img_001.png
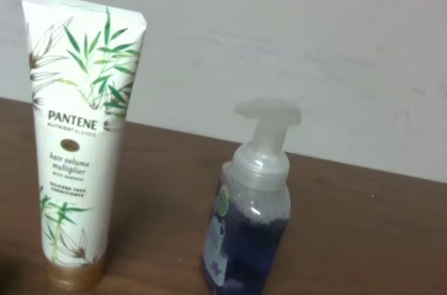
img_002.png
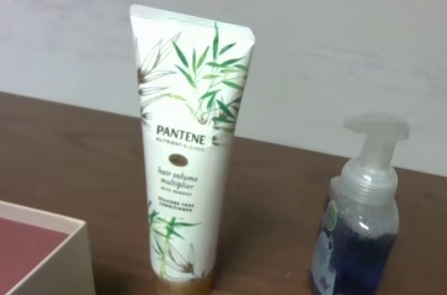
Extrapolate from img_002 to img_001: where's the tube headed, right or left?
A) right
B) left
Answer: B)
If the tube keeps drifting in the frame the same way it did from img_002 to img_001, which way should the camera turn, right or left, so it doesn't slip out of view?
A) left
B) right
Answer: A)
